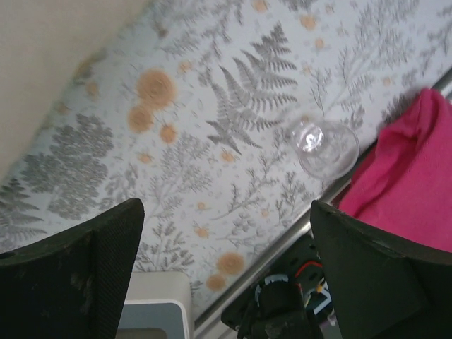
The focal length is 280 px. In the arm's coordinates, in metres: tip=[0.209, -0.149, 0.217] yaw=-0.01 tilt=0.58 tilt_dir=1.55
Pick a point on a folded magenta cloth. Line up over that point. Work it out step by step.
Folded magenta cloth: pixel (409, 176)
Going straight down, the gripper lands at: (226, 136)
Gap right in the image ≈ 0.208 m
Gap up in the image ≈ -0.038 m
Image right, in the arm's axes = (cos(yaw), sin(yaw)) = (cos(-0.01), sin(-0.01)) = (1.000, -0.010)
Image up, in the arm's axes = (-sin(yaw), cos(yaw)) = (0.010, 1.000)
Move = gap right · image right + gap up · image up = 0.208 · (1.000, -0.010) + (-0.038) · (0.010, 1.000) = (0.208, -0.040) m
Target = tip + move = (0.209, -0.149) + (0.208, -0.040) = (0.417, -0.189) m
Distance to move = √(0.208² + (-0.040)²) = 0.212 m
Lined up before moving (within 0.02 m)? 0.212 ≥ 0.02, so no
